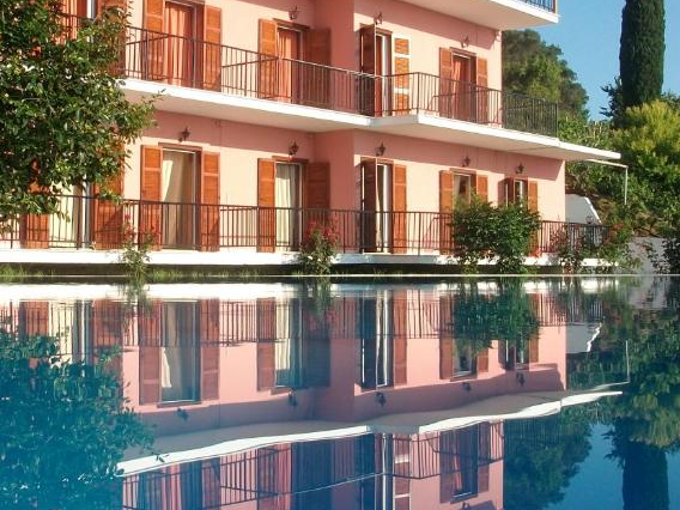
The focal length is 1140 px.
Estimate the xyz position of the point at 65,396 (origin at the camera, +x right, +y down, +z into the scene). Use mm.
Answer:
(-1087, 561, 4521)

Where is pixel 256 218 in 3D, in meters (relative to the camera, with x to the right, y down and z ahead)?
(-1.72, -0.75, 23.56)

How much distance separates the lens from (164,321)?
947 cm

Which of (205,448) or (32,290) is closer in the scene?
(205,448)

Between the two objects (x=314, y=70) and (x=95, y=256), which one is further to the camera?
(x=314, y=70)

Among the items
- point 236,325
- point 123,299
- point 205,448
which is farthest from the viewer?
point 123,299

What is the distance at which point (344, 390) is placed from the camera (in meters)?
4.98

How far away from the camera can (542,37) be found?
5849cm

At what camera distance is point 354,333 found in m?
8.42

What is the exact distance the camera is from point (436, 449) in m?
3.48

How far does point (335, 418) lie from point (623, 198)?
33761 millimetres

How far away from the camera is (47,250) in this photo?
19.6m

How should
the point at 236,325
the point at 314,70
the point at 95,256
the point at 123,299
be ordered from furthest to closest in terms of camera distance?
the point at 314,70 → the point at 95,256 → the point at 123,299 → the point at 236,325

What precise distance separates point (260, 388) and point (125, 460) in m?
1.77

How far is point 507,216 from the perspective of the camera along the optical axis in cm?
2509

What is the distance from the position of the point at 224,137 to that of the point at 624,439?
20402 mm

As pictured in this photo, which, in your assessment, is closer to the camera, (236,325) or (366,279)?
(236,325)

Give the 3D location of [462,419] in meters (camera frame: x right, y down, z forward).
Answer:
(0.44, 0.59, 4.08)

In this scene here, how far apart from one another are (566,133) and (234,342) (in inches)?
1274

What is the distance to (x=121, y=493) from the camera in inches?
112

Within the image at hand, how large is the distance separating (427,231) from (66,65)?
14.1 metres

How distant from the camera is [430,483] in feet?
9.76

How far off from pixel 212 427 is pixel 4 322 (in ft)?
16.6
